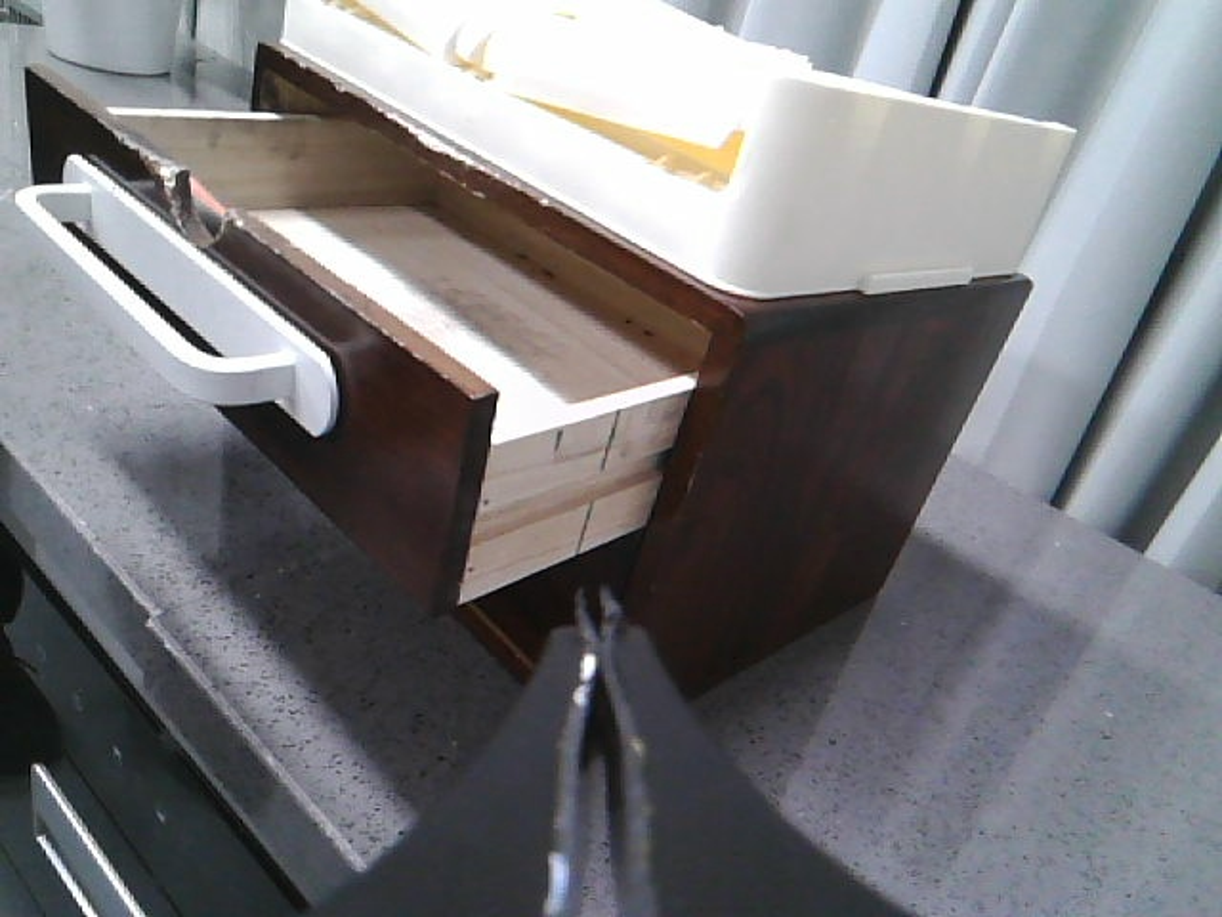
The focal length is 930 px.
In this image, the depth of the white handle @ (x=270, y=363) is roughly 298 millimeters.
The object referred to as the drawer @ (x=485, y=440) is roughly 273 millimeters long.
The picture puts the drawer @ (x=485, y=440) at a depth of 270 millimeters.
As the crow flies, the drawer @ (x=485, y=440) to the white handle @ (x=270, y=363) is 81 millimeters.
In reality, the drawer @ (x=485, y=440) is 148 millimeters wide.
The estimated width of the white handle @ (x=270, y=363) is 39 millimeters.
